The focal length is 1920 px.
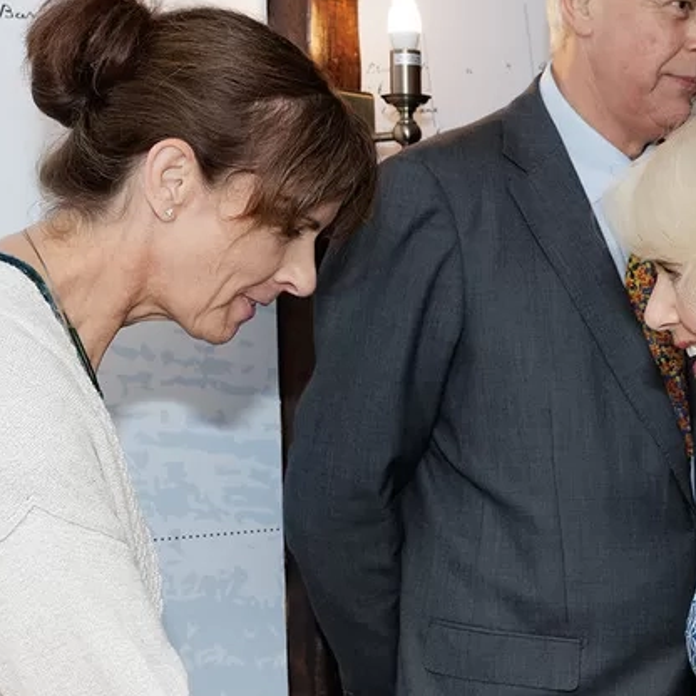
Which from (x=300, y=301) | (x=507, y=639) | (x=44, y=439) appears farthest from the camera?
(x=300, y=301)

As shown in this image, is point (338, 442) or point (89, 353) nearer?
point (89, 353)

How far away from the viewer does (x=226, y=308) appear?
5.90 ft

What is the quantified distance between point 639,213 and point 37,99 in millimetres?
619

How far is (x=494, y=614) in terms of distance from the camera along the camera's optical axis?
2.39m

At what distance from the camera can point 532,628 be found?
2373 mm

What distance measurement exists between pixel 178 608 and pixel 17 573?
1215 millimetres

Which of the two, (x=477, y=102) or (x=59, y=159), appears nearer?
(x=59, y=159)

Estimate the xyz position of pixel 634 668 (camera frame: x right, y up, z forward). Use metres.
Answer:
(0.36, -0.40, 2.38)

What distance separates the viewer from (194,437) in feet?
8.81

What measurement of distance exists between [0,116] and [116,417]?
1.40 ft

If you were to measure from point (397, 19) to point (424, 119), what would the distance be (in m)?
0.27

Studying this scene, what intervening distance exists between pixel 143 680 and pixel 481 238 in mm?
1077

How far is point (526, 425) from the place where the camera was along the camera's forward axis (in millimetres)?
2393

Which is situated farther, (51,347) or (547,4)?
(547,4)

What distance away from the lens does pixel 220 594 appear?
2721 mm

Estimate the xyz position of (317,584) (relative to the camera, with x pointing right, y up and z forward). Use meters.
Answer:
(-0.04, -0.31, 2.50)

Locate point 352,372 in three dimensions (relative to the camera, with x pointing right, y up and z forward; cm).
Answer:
(1, -3, 240)

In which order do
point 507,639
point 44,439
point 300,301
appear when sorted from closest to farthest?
point 44,439 → point 507,639 → point 300,301

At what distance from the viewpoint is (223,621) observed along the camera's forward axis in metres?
2.72

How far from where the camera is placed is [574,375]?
241 centimetres

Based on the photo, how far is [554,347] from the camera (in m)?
2.41

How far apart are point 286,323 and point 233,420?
0.17 metres
